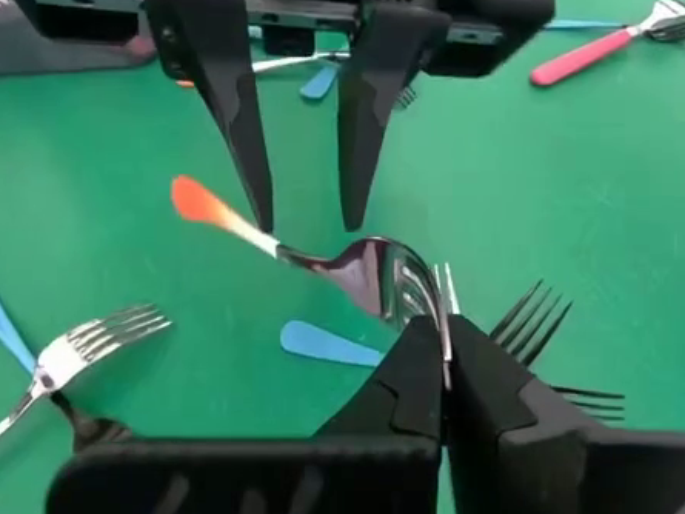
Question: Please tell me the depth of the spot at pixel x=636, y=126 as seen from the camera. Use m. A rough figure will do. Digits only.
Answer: 0.35

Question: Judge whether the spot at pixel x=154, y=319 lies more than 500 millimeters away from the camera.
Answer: no

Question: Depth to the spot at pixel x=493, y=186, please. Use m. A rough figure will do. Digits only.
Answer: 0.33

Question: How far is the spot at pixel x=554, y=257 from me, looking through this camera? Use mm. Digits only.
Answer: 291

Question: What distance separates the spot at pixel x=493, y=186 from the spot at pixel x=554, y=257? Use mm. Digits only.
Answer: 64

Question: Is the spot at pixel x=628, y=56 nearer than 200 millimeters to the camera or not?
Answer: no

